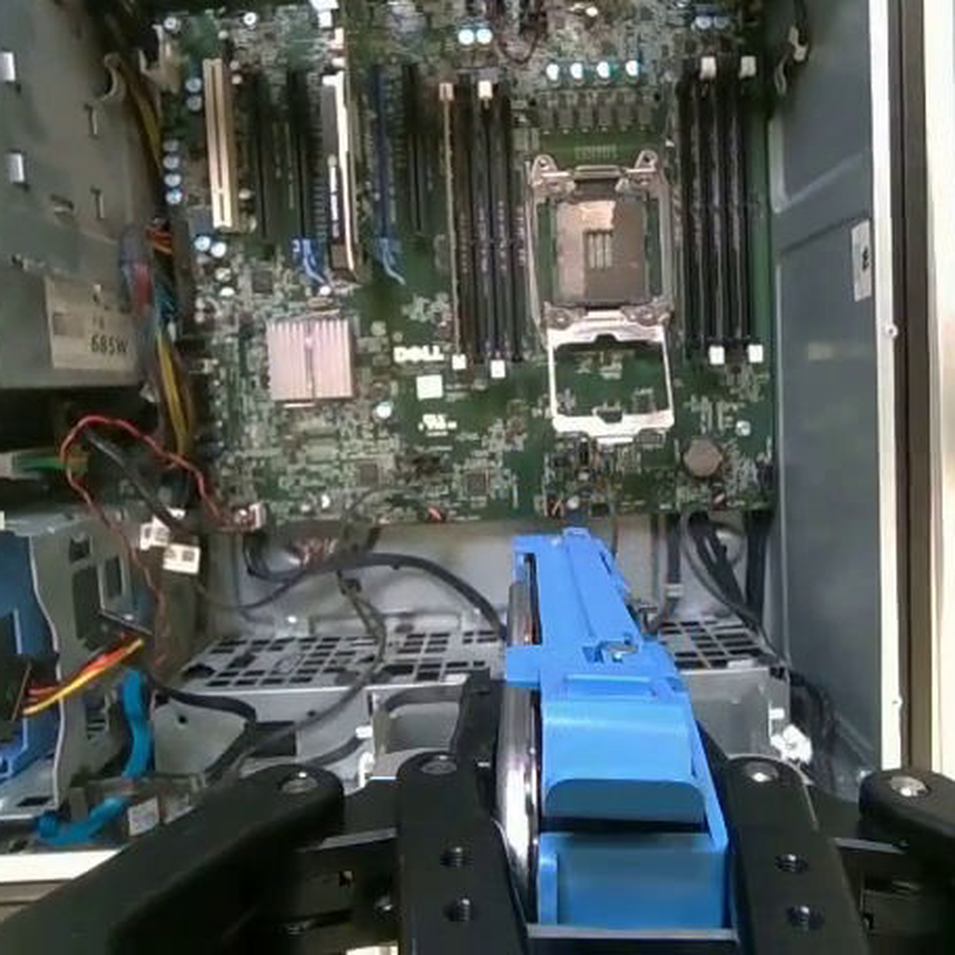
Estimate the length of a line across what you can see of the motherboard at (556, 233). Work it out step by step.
Physical size ≈ 31.3 cm
Opposite edges: (177, 248), (763, 225)
Size in the image = √((763 - 177)² + (248 - 225)²) = 586 px
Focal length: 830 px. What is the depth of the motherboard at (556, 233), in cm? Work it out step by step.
Distance from the camera = focal length · physical size / size in the image = 830 · 31.3 / 586 = 44.3 cm
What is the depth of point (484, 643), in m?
0.44
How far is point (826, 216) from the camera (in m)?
0.37
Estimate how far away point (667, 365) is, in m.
0.43
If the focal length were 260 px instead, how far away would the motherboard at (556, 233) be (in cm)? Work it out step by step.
Distance from the camera = focal length · physical size / size in the image = 260 · 31.3 / 586 = 13.9 cm
